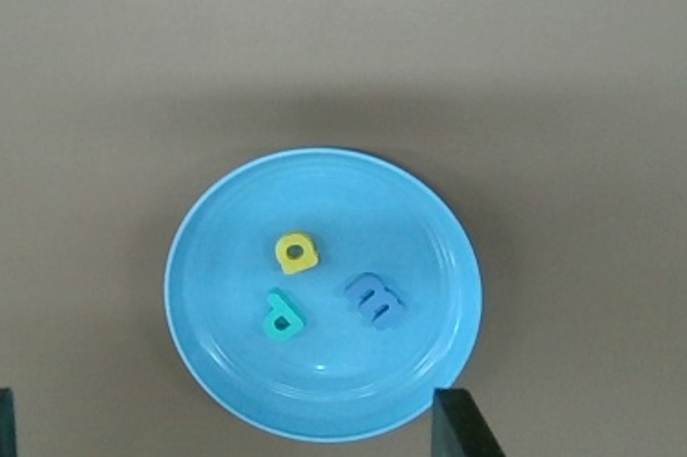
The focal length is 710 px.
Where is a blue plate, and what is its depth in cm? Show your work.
Pixel: (335, 351)
Opposite edges: (217, 400), (429, 188)
Size in the image = √((429 - 217)² + (400 - 188)²) = 300 px
Real size ≈ 19.6 cm
Distance from the camera = focal length · real size / size in the image = 710 · 19.6 / 300 = 46.4 cm
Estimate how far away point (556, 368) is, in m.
0.47
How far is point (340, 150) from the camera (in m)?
0.42
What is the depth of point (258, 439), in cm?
49.5
